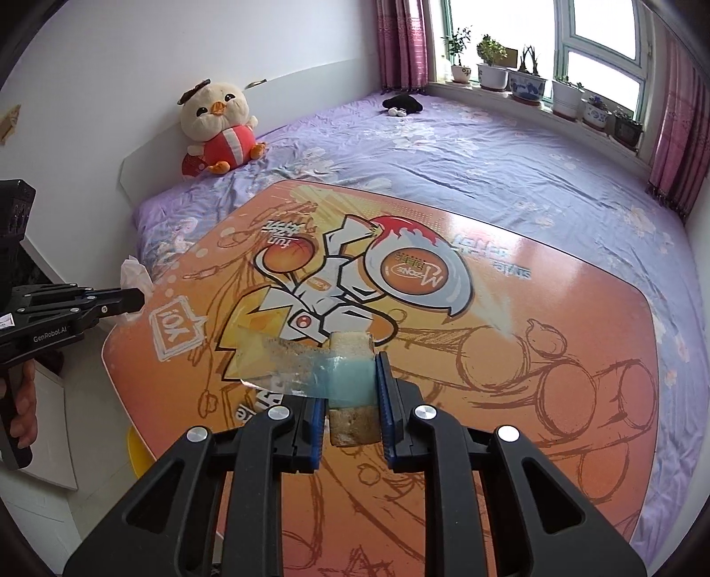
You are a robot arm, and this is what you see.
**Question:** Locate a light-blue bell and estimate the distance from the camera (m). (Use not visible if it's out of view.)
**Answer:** not visible

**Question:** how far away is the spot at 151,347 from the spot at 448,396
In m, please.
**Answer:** about 0.279 m

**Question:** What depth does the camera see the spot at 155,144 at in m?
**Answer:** about 0.878 m

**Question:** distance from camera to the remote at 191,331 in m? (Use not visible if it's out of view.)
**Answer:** not visible

